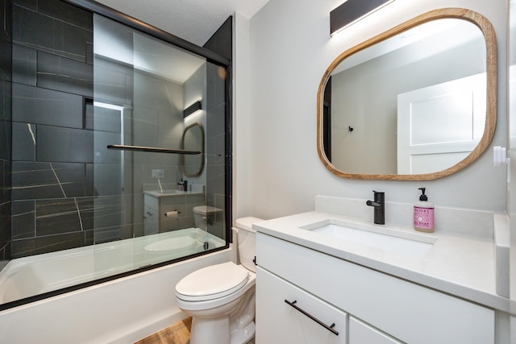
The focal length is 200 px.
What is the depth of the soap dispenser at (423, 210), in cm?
85.1
